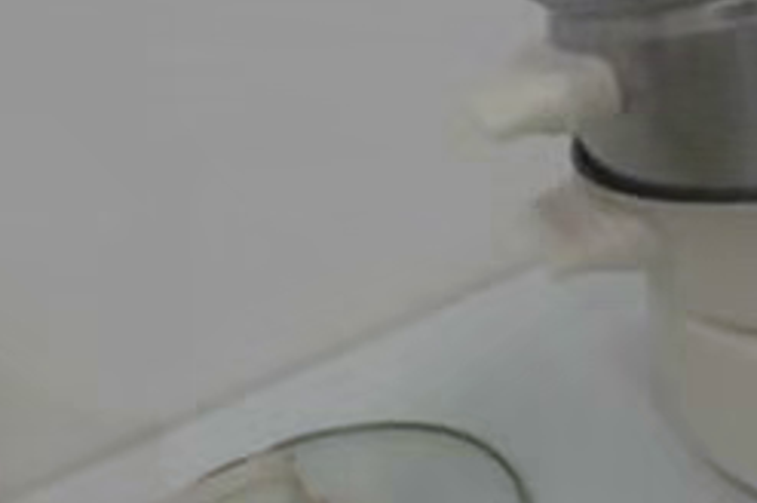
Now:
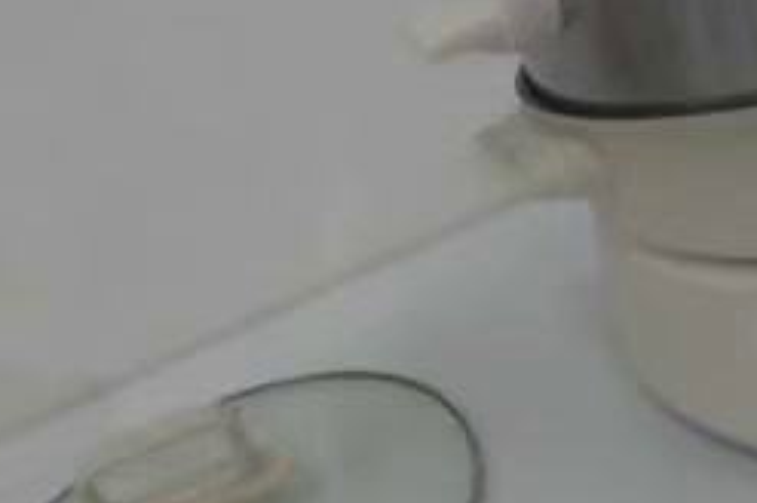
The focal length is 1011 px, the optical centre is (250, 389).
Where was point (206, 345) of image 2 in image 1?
[257, 389]
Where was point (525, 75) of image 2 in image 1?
[580, 146]
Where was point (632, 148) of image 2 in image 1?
[690, 228]
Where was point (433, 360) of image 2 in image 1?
[484, 412]
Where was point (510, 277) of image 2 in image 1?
[559, 329]
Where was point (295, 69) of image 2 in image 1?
[347, 123]
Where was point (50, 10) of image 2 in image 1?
[111, 69]
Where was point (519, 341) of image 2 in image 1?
[569, 395]
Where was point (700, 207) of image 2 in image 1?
[756, 285]
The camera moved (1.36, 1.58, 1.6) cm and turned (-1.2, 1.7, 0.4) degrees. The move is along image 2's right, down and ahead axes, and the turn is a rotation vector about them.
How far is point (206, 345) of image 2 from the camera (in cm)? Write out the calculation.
Match in image 1: (257, 389)
Lens distortion: small
Without the rotation = (257, 389) rotated by (1.2, -1.7, -0.4) degrees = (227, 368)
Disparity in y = 368 - 345 = 23 px
Pixels from centre = 368 - 389 = -21 px
Depth = (focal length × move down - pixels from centre × move ahead) / disparity = (1011 × 1.58 - (-21) × 1.6) / 23 = (1597.38 - (-33.6)) / 23 = 1630.98 / 23 = 70.9 cm
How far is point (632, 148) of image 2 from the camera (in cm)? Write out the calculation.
Match in image 1: (690, 228)
Lens distortion: small
Without the rotation = (690, 228) rotated by (1.2, -1.7, -0.4) degrees = (655, 205)
Disparity in y = 205 - 148 = 57 px
Pixels from centre = 205 - 389 = -184 px
Depth = (focal length × move down - pixels from centre × move ahead) / disparity = (1011 × 1.58 - (-184) × 1.6) / 57 = (1597.38 - (-294.4)) / 57 = 1891.78 / 57 = 33.2 cm
